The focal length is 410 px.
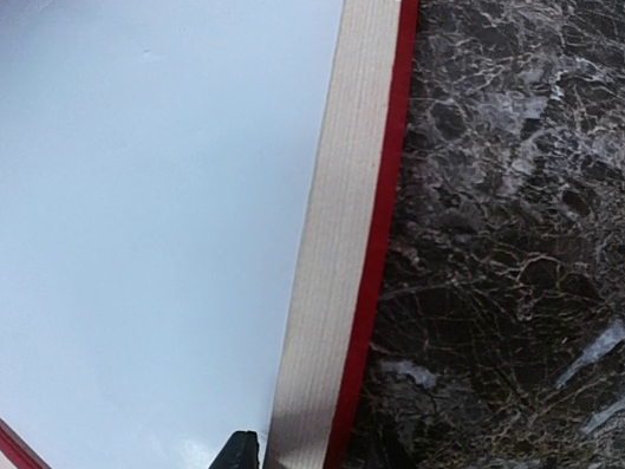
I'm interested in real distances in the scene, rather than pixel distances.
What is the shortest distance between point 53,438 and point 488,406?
17.6 cm

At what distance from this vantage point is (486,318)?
93 mm

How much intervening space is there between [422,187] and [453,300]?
0.030 m

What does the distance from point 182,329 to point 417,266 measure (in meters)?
0.072

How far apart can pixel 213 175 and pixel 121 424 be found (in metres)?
0.095

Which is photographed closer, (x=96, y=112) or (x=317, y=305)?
(x=317, y=305)

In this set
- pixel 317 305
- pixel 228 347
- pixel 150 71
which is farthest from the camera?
pixel 150 71

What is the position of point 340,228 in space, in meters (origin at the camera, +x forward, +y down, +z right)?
(0.088, -0.001, 0.006)

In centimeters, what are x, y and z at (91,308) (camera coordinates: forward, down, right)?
(13.5, 2.8, -8.3)

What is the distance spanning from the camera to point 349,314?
86mm

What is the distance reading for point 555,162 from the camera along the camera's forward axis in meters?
0.089

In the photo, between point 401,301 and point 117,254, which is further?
point 117,254

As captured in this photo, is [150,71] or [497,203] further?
[150,71]

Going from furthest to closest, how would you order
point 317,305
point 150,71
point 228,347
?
point 150,71 > point 228,347 > point 317,305

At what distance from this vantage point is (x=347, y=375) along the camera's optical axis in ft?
0.292

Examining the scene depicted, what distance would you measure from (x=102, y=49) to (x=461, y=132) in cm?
15.2

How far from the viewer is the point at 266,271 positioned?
110 mm

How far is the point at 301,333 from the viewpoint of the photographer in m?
0.089

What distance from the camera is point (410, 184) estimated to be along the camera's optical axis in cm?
10.3

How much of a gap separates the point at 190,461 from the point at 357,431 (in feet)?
0.184

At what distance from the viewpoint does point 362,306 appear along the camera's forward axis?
3.57 inches

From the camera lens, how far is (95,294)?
135 mm

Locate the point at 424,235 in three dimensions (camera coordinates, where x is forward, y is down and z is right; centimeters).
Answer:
(10.1, 0.0, 2.9)
